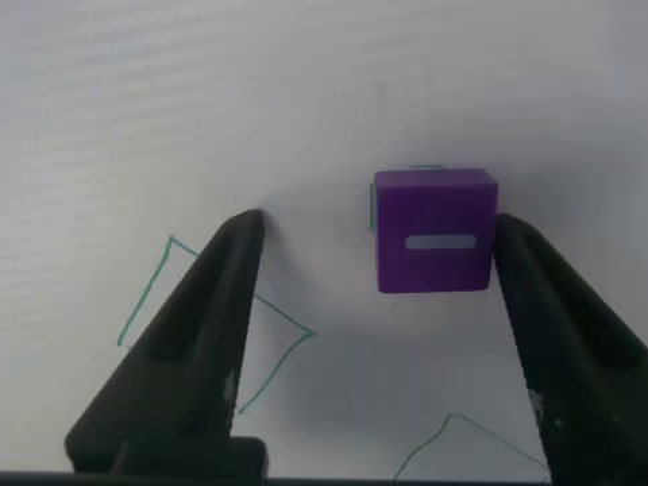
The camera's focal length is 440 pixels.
* **the surface at (624, 448)/the surface at (315, 343) closer to camera:** the surface at (624, 448)
* **d(the surface at (412, 415), the surface at (392, 257)):** 71 mm
* **camera depth of the surface at (409, 316):** 137 mm
* **sensor-to-surface at (392, 257) distance:** 113 mm
* **camera range to the surface at (417, 197):** 107 mm
* **measured depth of the surface at (412, 415):** 153 mm
* **the surface at (479, 408) depth:** 151 mm
